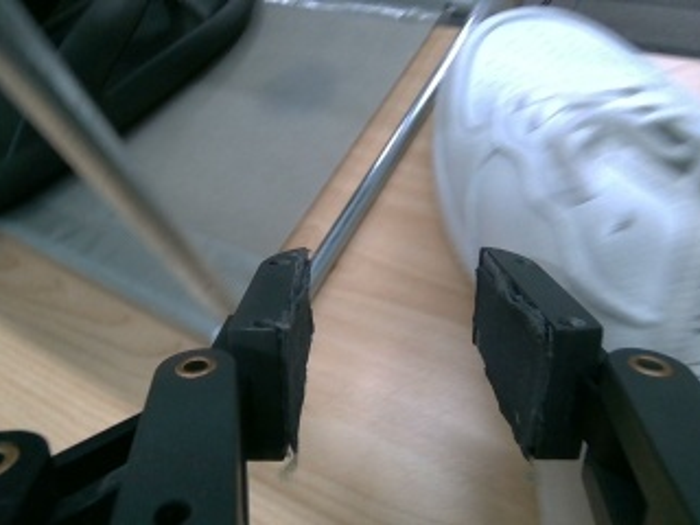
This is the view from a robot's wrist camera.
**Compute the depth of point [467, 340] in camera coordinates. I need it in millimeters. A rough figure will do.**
Around 190 mm.

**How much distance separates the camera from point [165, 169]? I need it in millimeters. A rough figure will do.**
Around 268 mm.

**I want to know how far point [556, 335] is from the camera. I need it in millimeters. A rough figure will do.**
Around 70 mm.

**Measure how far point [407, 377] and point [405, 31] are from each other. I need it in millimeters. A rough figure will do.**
Around 223 mm.

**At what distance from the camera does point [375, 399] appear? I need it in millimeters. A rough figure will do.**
Around 183 mm.

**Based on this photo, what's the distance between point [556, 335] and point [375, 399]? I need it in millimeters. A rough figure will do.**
Around 123 mm.

